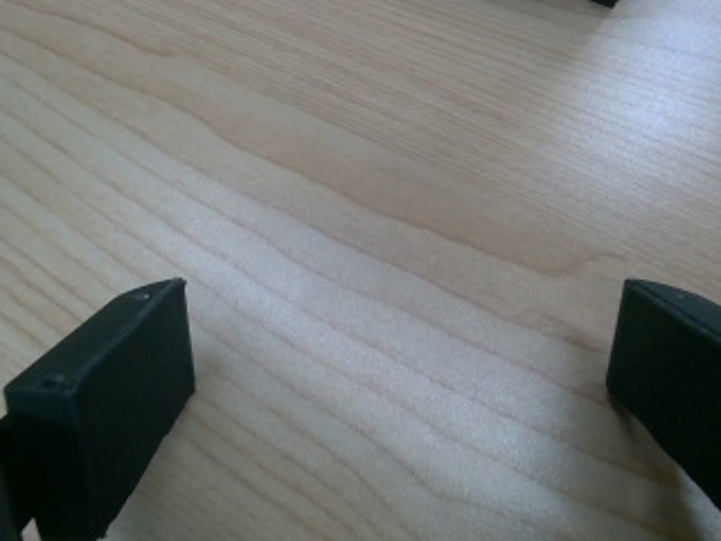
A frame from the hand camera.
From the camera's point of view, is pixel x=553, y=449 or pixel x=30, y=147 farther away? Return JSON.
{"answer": "pixel x=30, y=147"}
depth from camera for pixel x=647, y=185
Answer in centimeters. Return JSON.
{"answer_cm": 12.3}
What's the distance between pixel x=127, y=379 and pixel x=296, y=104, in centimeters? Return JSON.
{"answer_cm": 9.4}
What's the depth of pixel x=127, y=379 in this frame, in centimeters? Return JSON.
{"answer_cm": 6.6}
